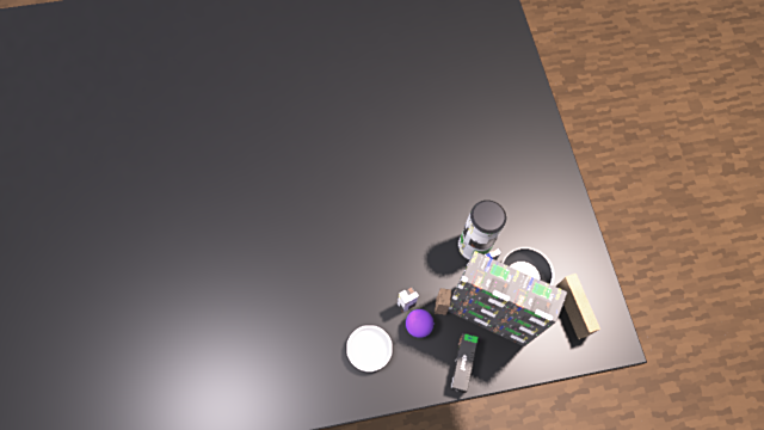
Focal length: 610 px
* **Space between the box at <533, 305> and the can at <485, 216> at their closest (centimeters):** 5
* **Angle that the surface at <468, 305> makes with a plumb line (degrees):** 0
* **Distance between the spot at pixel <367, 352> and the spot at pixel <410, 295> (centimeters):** 11
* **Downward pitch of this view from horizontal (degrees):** 68
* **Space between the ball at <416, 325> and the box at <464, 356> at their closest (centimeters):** 5
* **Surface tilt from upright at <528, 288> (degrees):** 90
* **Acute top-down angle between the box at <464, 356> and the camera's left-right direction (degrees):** 76
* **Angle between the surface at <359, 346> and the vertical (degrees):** 90
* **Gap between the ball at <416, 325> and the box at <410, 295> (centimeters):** 1
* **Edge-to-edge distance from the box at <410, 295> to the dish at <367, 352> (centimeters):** 4
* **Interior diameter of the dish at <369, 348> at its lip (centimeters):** 6
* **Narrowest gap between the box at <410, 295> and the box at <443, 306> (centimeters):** 3
